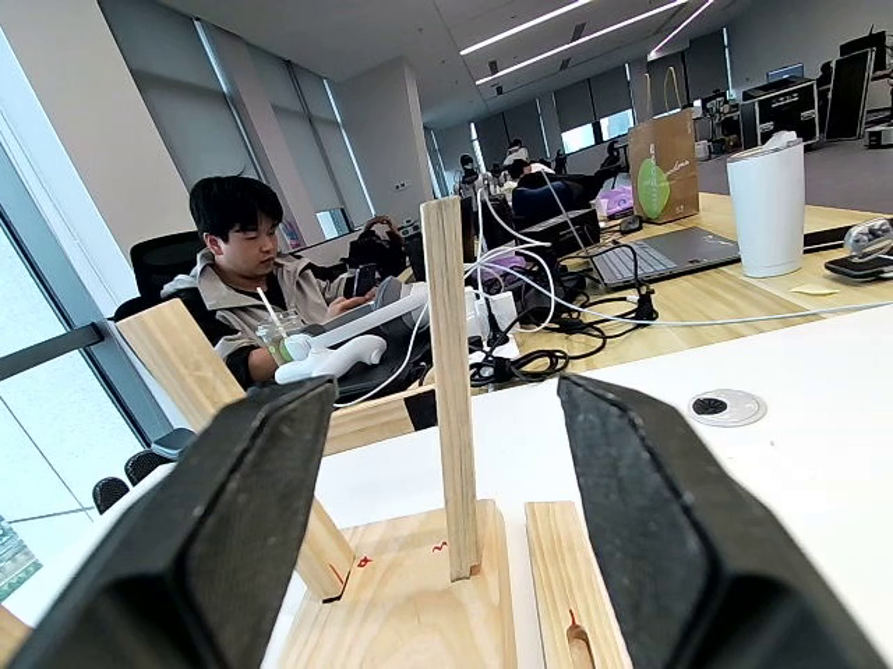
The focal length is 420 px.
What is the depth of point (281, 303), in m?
1.27
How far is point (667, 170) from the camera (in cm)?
113.3
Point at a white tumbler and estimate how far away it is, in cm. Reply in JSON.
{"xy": [768, 184], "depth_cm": 56.8}
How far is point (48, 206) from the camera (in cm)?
140.2
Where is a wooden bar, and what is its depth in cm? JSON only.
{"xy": [441, 219], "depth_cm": 20.6}
